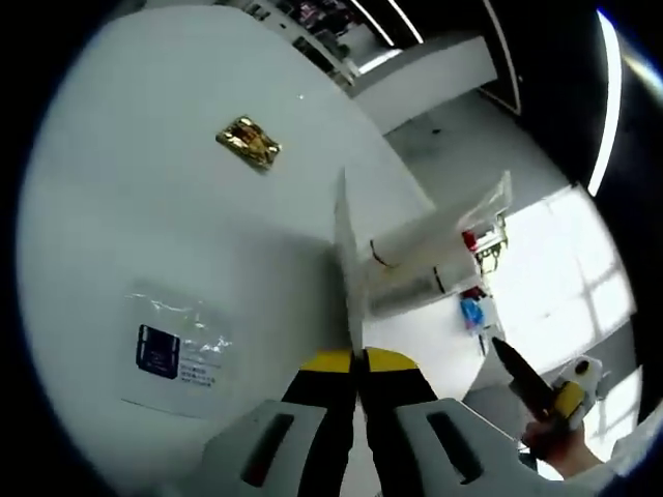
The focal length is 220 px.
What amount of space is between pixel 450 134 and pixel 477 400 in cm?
331.2

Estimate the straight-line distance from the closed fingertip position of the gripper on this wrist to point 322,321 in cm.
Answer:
4.8

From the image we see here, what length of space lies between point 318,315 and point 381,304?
0.269 ft

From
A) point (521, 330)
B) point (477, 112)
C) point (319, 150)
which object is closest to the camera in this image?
point (319, 150)

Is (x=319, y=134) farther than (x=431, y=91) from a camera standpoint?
No

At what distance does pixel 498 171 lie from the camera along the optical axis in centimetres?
210.8

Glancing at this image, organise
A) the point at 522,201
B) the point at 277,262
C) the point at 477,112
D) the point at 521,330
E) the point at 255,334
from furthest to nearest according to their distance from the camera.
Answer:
the point at 477,112, the point at 522,201, the point at 521,330, the point at 277,262, the point at 255,334

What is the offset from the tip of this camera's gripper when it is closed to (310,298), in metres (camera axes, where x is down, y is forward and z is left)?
(-0.016, 0.043, 0.031)

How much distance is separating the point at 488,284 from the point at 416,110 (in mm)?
2255

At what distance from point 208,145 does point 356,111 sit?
0.840 metres

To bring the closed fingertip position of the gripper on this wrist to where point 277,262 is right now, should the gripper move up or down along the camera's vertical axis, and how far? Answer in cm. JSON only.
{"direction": "up", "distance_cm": 4.5}

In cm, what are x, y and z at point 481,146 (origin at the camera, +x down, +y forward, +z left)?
(-144.2, 228.6, -170.6)

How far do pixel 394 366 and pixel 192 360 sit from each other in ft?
0.321

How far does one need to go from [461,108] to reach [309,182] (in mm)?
3630

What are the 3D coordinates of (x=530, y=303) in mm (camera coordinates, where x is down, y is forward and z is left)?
(491, 1629, -1796)

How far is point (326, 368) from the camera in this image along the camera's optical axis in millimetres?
87

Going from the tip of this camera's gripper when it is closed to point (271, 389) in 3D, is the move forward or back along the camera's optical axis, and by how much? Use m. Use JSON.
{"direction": "back", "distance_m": 0.018}

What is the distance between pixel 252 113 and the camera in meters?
0.199

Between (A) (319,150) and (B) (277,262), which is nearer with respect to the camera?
(B) (277,262)

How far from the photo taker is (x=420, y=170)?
9.014 feet

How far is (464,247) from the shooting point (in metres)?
0.213

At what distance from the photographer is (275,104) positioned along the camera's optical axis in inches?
9.88

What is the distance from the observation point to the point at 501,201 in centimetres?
17.2

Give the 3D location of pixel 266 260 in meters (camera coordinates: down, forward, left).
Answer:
(0.004, 0.148, 0.061)

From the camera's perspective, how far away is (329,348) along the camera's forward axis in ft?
0.526

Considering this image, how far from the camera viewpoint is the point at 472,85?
184.5 centimetres

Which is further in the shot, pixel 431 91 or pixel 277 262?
pixel 431 91
